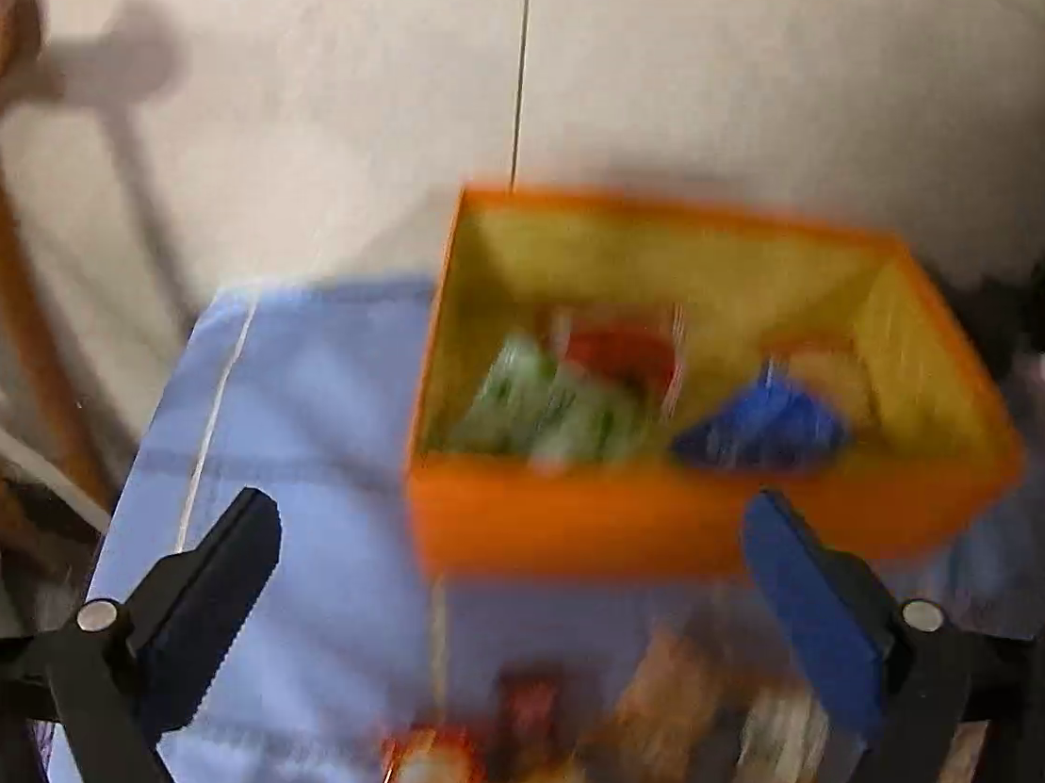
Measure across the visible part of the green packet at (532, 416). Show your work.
Physical span ≈ 9.6 cm
Opposite edges: (479, 387), (612, 461)
Span in pixels = √((612 - 479)² + (461 - 387)²) = 152 px
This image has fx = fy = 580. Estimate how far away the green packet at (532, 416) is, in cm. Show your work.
Distance = focal length · physical span / span in pixels = 580 · 9.6 / 152 = 36.6 cm
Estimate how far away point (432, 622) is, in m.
0.281
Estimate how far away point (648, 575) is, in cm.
29.4
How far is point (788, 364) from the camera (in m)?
0.418
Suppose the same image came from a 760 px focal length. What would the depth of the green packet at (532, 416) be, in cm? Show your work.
Distance = focal length · physical span / span in pixels = 760 · 9.6 / 152 = 48.0 cm
